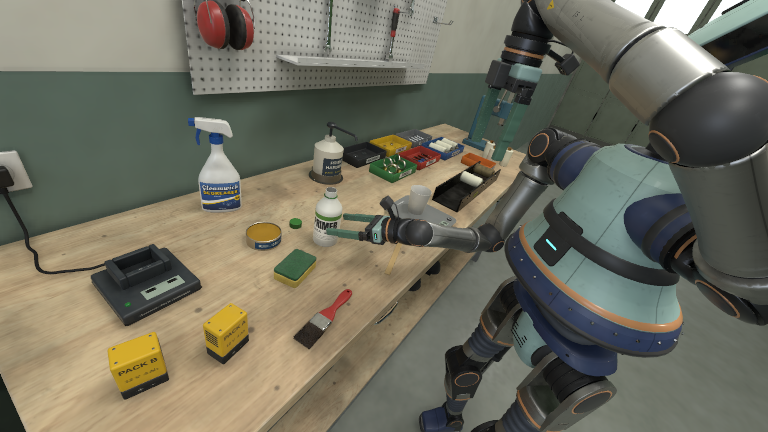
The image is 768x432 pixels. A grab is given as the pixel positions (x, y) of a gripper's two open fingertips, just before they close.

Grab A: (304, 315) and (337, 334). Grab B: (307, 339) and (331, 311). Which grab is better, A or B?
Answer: A

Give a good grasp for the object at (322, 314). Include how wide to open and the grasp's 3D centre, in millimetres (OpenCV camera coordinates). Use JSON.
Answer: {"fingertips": [[317, 310], [338, 322]], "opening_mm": 57, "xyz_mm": [-123, 221, 685]}

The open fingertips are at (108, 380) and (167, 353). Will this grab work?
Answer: Yes

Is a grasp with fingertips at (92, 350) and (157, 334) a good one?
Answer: No

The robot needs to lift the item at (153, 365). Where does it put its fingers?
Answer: [[103, 371], [170, 352]]

